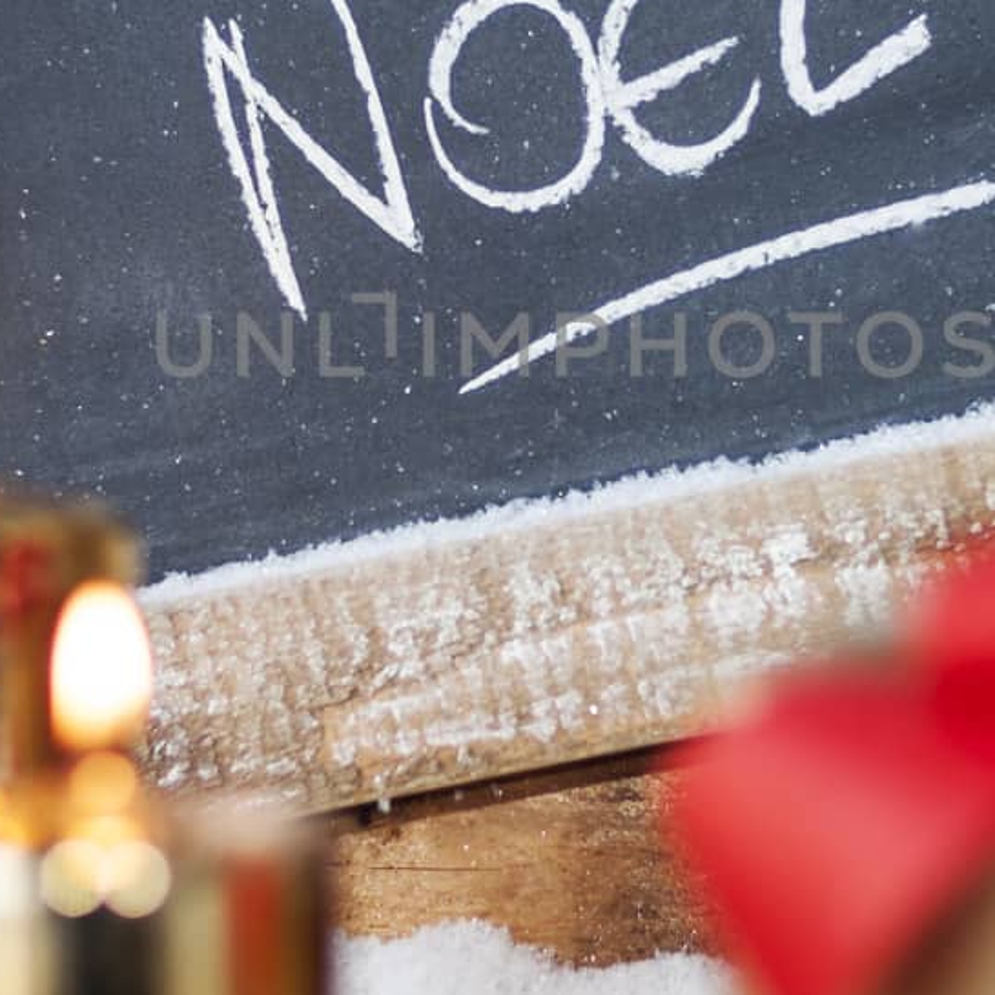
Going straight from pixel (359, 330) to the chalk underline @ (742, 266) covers 6.4 cm.
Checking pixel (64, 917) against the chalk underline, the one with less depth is pixel (64, 917).
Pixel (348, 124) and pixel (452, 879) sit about 12.6 cm from each other.
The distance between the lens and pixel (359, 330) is 53.9 cm.
